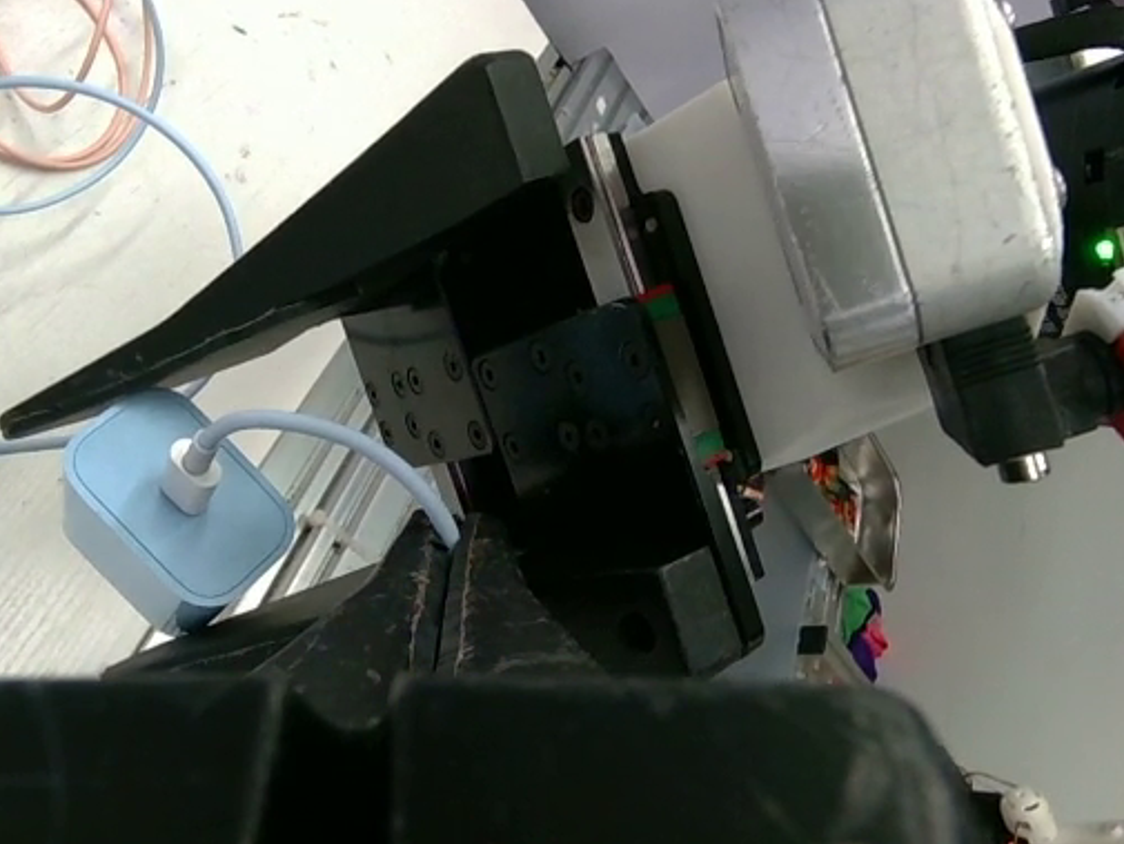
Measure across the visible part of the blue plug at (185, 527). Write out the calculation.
True size ≈ 4.1 cm
Opposite edges: (88, 430), (245, 587)
Apparent size = sqrt((245 - 88)^2 + (587 - 430)^2) = 222 px
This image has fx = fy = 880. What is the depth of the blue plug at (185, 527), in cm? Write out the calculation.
Depth = focal length * true size / apparent size = 880 * 4.1 / 222 = 16.3 cm
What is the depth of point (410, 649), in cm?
8.7
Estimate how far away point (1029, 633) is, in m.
2.163
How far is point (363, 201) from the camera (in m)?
0.146
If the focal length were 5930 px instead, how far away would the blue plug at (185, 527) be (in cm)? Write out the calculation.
Depth = focal length * true size / apparent size = 5930 * 4.1 / 222 = 109.5 cm
